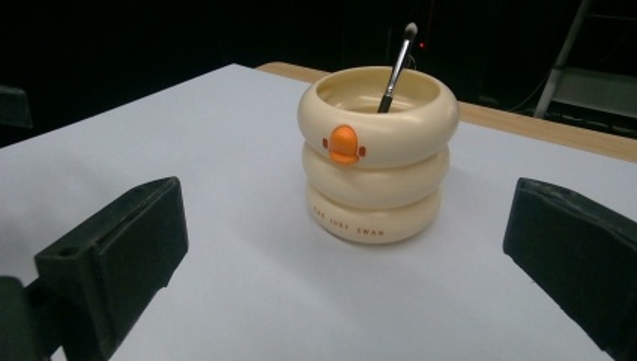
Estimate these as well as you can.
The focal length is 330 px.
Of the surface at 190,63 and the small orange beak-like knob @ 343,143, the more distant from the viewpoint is the surface at 190,63.
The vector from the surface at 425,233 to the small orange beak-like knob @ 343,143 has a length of eleven centimetres.
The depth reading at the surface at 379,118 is eighteen centimetres.
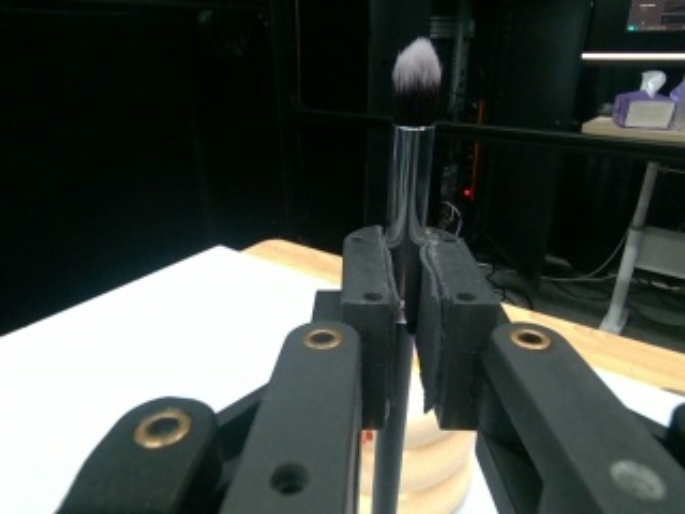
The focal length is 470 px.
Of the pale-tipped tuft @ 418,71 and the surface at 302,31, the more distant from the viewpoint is the surface at 302,31.
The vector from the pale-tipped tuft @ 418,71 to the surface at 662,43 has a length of one hundred fifty-two centimetres.
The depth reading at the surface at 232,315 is forty-eight centimetres.
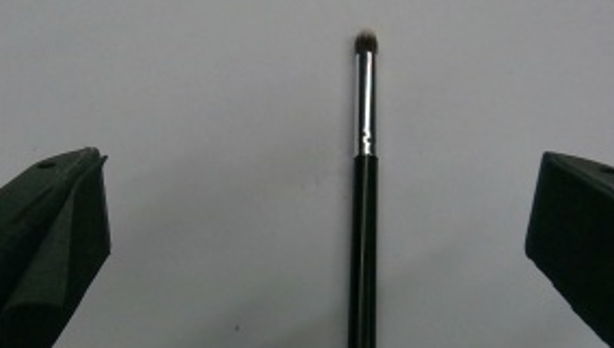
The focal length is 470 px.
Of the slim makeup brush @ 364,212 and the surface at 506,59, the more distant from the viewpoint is the surface at 506,59.
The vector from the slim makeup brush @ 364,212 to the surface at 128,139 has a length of eight centimetres.
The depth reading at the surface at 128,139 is fifteen centimetres.
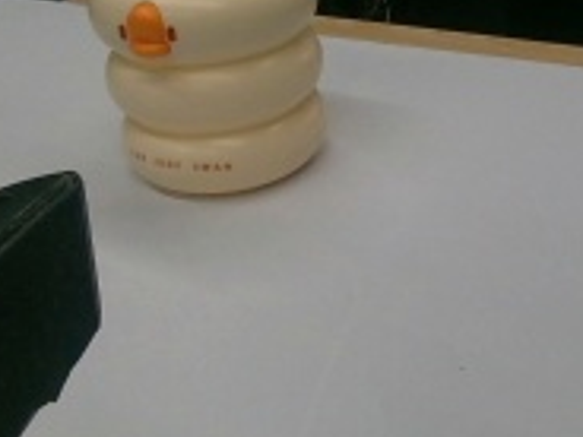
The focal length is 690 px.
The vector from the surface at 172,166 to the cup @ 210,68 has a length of five centimetres.
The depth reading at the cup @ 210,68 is twenty-nine centimetres.
